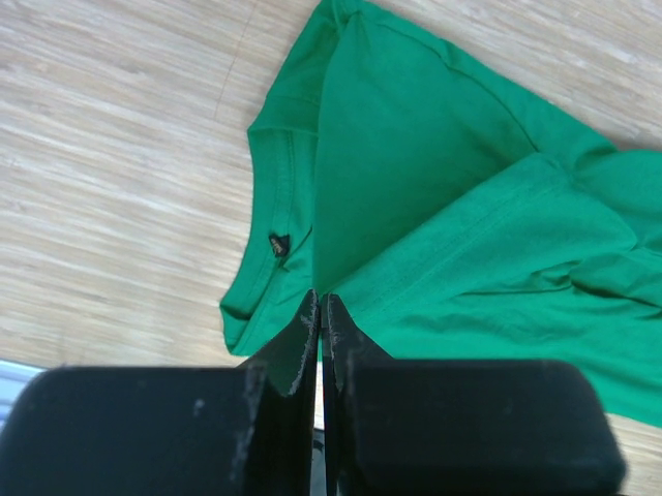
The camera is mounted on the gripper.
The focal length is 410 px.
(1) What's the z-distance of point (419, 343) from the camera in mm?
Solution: approximately 318 millimetres
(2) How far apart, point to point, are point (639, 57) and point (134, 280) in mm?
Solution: approximately 359 millimetres
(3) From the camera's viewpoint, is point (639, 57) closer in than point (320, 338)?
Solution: no
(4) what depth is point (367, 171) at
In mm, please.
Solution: approximately 259 millimetres
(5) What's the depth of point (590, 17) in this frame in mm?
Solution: approximately 232 millimetres
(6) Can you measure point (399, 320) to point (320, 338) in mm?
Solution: approximately 211 millimetres
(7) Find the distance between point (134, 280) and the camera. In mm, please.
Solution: approximately 291 millimetres
